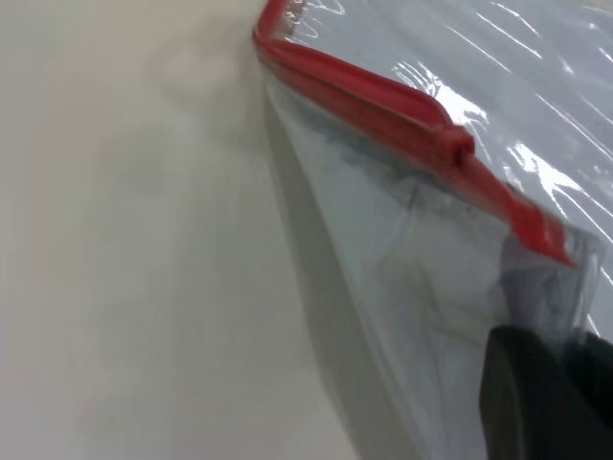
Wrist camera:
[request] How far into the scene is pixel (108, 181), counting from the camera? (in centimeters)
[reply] about 27.2 cm
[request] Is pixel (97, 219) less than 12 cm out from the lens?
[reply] no
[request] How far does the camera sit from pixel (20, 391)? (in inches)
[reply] about 9.3 in
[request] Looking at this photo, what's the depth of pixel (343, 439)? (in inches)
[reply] about 9.0 in
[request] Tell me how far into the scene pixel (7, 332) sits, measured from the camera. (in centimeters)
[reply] about 24.4 cm
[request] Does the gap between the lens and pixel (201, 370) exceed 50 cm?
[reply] no
